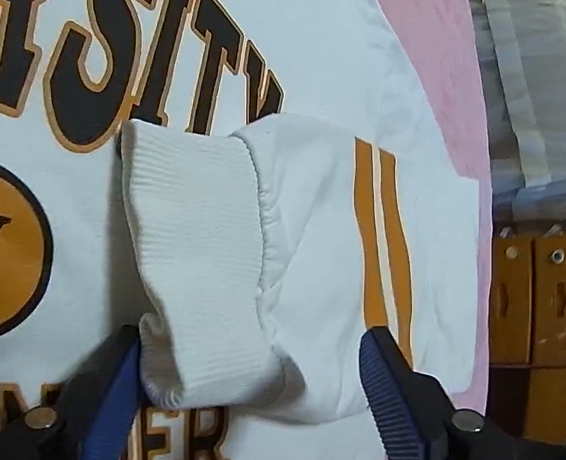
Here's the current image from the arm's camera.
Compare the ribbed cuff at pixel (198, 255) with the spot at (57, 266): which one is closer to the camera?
the spot at (57, 266)
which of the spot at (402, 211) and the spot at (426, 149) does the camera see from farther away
the spot at (426, 149)
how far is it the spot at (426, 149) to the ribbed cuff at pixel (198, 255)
about 8.8 inches
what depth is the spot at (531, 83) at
about 38.0 inches
